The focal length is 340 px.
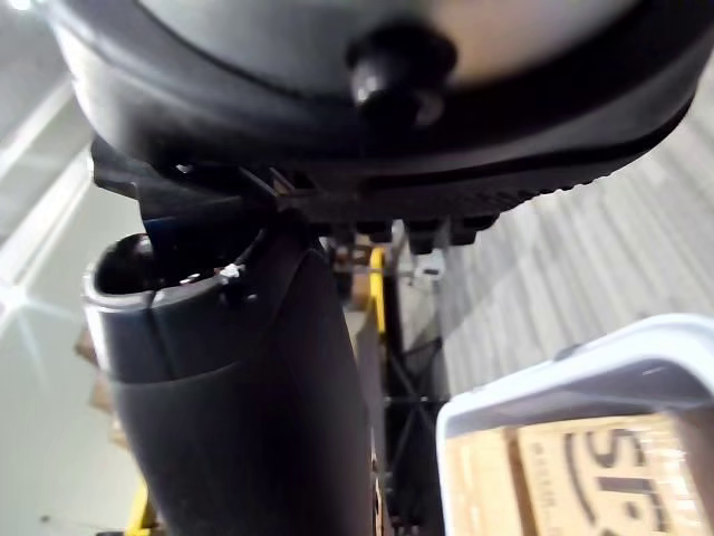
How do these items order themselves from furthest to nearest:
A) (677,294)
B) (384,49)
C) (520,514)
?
1. (677,294)
2. (520,514)
3. (384,49)

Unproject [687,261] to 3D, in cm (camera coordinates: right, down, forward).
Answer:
(63.5, -2.5, 66.0)

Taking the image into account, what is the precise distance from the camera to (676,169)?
26.84 inches

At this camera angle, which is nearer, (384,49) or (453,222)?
(384,49)

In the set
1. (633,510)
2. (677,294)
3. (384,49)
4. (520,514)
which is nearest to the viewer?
(384,49)

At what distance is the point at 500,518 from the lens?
1.017 feet

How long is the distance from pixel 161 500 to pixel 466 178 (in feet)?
0.299

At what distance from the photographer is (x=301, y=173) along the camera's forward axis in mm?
66

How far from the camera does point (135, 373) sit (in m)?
0.061

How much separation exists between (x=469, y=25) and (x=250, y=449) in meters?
0.081

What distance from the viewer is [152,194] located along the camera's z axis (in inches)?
2.66

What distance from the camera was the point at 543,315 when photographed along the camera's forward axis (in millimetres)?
1018

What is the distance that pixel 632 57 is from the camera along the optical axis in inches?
2.10

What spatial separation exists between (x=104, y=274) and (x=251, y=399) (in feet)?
0.130

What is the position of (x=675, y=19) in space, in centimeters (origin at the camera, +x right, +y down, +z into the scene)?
(4.9, -4.0, 5.1)

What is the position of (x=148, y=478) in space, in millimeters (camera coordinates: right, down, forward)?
(-44, 41, 69)

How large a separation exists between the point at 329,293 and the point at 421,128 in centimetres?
4.0

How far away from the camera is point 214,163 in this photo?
63 mm

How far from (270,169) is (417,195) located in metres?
0.032

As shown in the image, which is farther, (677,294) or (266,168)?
(677,294)

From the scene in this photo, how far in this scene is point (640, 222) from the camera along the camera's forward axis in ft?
2.467

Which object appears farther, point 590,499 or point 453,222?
point 590,499
